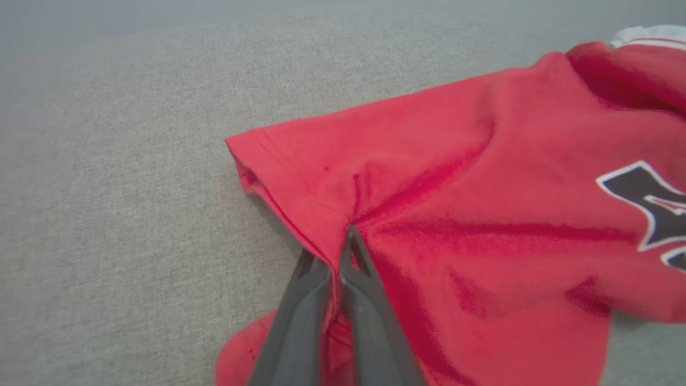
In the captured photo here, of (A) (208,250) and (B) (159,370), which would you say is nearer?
(B) (159,370)

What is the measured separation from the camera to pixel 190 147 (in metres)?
0.161

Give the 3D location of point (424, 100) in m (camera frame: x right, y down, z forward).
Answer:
(0.047, -0.053, 0.172)

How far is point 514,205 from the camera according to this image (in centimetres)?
12.7

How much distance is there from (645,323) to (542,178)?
73 mm

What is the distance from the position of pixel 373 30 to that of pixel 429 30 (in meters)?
0.046

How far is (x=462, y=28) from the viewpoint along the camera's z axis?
0.818ft

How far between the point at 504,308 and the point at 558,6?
33.6 cm

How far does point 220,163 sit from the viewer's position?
154 millimetres

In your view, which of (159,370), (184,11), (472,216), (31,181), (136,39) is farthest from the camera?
(184,11)

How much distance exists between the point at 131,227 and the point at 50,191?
57 millimetres

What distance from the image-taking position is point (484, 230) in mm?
125

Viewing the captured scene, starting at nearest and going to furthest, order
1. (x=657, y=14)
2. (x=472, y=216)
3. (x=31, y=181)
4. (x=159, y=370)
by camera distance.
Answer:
1. (x=159, y=370)
2. (x=472, y=216)
3. (x=31, y=181)
4. (x=657, y=14)

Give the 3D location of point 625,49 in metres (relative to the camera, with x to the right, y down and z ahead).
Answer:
(0.171, -0.087, 0.175)

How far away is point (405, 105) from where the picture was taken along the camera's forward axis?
16.9cm

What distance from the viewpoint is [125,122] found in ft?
0.573

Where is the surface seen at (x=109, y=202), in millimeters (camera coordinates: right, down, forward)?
(-114, 4, 140)

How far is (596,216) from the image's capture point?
0.123 metres

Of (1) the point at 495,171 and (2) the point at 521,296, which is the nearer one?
(2) the point at 521,296

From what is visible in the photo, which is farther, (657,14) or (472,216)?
(657,14)

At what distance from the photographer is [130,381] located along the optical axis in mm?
97

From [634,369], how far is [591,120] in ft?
0.382

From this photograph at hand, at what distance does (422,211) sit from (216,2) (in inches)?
21.98
